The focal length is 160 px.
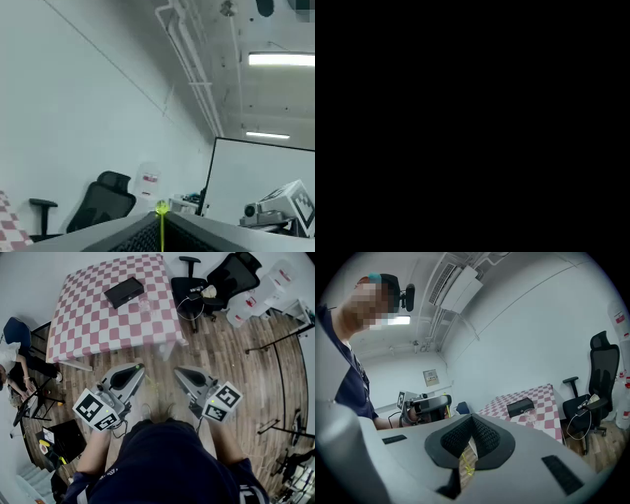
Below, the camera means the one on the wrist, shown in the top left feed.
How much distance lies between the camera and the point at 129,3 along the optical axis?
5.579 feet

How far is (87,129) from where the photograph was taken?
142.8 centimetres

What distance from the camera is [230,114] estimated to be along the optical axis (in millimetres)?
4749

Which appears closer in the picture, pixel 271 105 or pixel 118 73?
pixel 118 73

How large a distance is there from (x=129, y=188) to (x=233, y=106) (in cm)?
384.9

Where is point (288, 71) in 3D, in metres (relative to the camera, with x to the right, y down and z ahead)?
(2.658, -1.137, 2.675)

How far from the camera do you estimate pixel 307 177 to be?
1224 mm

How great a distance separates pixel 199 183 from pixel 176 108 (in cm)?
278.3

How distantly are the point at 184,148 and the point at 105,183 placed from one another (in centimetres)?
225.4

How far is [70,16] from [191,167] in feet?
12.274

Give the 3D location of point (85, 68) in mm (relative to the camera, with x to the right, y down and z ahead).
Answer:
(-646, -523, 1351)

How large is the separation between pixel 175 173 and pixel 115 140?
1.804 metres

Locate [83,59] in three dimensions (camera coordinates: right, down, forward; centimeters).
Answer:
(-65.9, -59.6, 132.2)

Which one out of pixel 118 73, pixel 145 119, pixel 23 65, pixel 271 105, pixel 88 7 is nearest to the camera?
pixel 23 65

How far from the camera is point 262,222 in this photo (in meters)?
0.196

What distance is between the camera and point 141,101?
6.817ft

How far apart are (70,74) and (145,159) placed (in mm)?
1463

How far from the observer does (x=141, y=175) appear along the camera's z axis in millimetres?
2072

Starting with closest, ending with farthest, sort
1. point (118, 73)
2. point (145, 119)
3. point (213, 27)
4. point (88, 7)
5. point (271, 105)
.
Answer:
point (88, 7)
point (118, 73)
point (145, 119)
point (213, 27)
point (271, 105)

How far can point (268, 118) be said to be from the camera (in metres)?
4.258

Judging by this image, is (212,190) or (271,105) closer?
(212,190)

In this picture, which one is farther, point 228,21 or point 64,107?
point 228,21

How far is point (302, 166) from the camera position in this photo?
126.6cm
